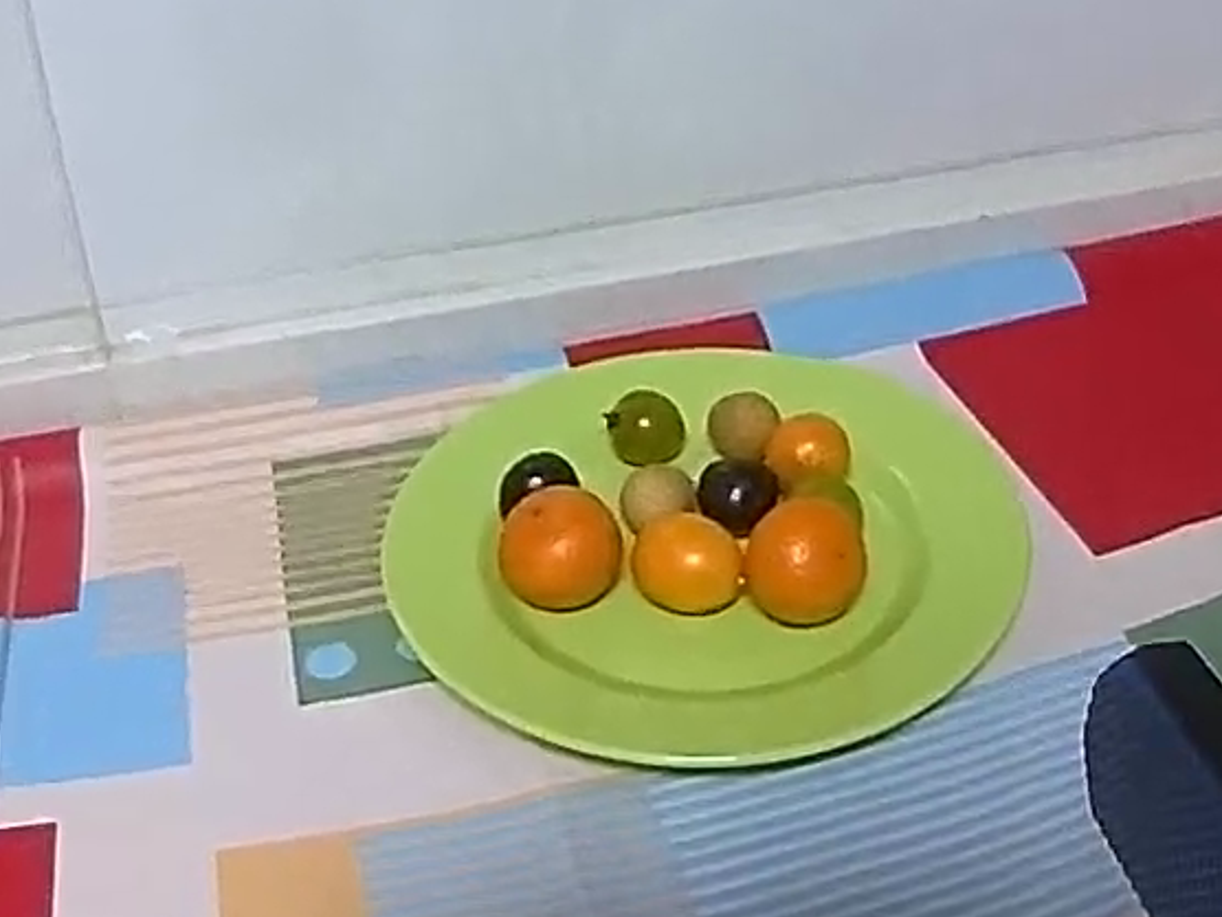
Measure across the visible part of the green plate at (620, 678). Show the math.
Real span ≈ 21.6 cm
Edges: (383, 559), (1027, 559)
Apparent span = 1027 − 383 = 644 px
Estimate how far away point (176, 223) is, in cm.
52.8
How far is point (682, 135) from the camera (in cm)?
55.9
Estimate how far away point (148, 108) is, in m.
0.51
